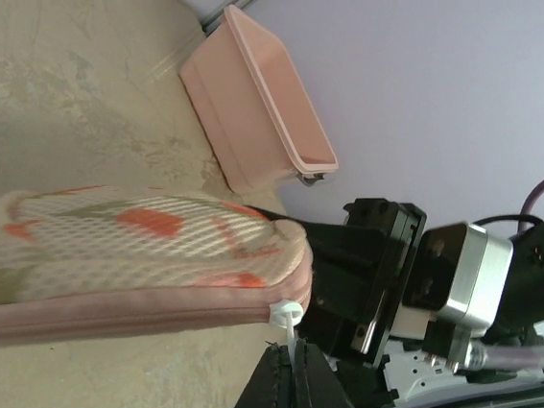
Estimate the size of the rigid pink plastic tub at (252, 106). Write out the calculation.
True size ≈ 25.8 cm
Opposite edges: (218, 28), (285, 178)
Apparent size = √((285 - 218)² + (178 - 28)²) = 164 px
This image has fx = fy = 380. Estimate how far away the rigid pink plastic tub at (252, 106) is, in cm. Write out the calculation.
Distance from the camera = focal length × true size / apparent size = 380 × 25.8 / 164 = 59.8 cm
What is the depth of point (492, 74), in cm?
67.7
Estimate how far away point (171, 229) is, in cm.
13.2
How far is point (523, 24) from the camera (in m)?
0.647
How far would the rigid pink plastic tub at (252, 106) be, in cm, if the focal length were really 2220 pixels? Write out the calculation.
Distance from the camera = focal length × true size / apparent size = 2220 × 25.8 / 164 = 349.2 cm
